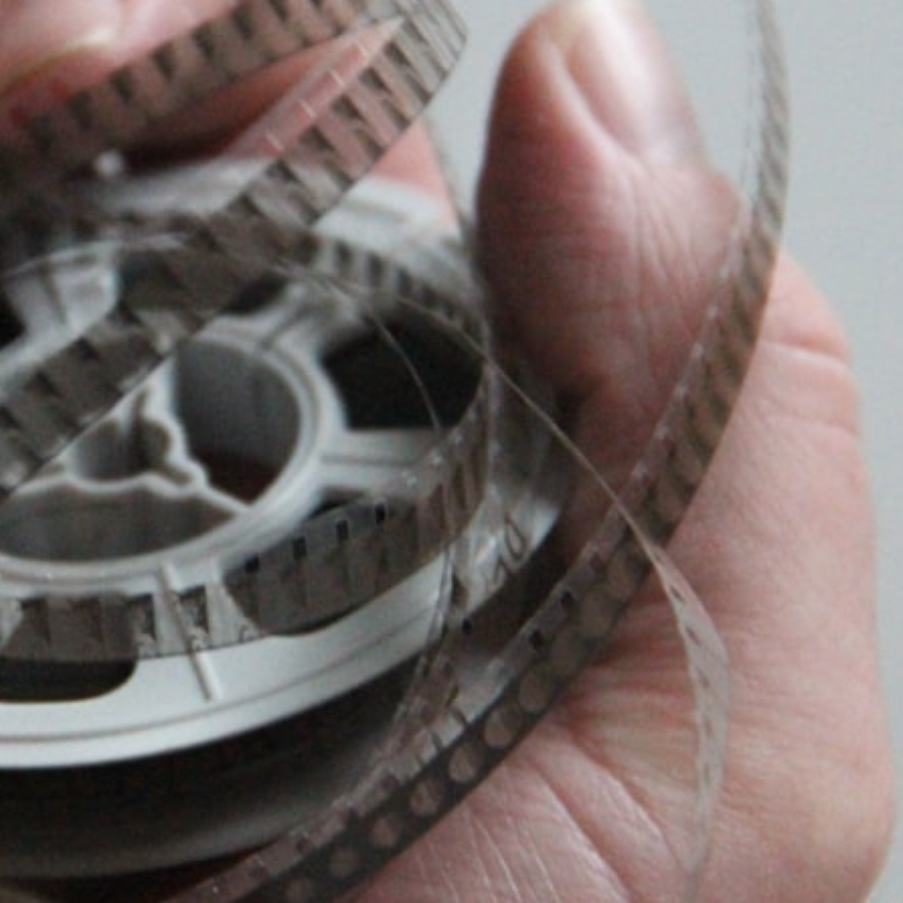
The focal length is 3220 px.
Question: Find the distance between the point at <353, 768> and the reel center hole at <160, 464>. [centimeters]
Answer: 4.0 cm

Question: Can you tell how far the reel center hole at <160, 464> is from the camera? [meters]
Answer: 0.279 m

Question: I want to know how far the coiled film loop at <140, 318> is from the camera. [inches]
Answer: 10.0 in

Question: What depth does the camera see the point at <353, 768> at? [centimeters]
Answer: 25.0 cm

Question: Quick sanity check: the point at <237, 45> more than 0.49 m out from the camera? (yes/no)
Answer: no

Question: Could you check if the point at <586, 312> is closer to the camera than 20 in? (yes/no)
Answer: yes

